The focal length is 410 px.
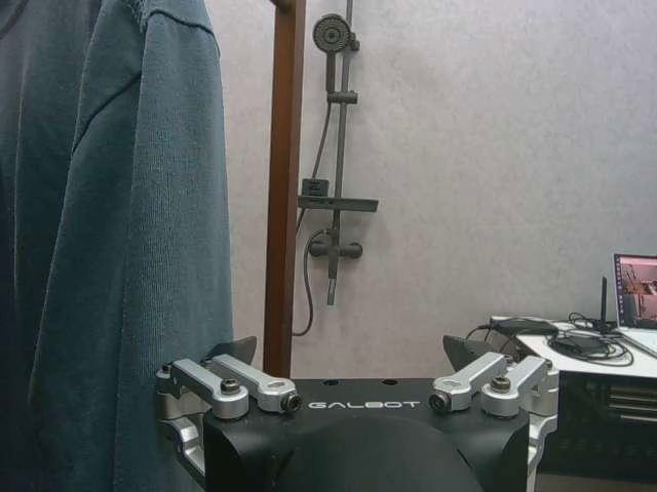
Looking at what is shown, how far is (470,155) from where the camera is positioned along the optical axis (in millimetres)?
1428

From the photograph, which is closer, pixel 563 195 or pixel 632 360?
pixel 632 360

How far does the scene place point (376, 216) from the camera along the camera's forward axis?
4.825 ft

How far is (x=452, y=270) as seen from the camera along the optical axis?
146.9 centimetres

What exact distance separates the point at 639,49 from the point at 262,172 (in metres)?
1.356

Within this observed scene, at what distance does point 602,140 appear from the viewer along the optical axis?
1395mm

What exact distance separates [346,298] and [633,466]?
3.458 feet

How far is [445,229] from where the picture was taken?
1458 millimetres

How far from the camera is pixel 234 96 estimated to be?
146.8cm

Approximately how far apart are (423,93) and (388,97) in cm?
12.2

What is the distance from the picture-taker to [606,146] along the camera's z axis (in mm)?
1396

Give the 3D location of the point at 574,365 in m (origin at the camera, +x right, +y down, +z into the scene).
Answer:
(0.599, 0.280, 0.987)

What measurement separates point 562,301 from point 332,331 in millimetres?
842

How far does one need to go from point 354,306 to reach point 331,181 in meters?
0.468

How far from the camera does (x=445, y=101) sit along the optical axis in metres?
1.417

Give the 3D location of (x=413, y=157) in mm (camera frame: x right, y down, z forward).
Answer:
(294, -337, 1442)

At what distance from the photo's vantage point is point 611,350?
3.602ft

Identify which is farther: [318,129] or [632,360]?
[318,129]

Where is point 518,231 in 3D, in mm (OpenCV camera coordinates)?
(673, -73, 1441)

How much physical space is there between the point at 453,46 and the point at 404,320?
986mm
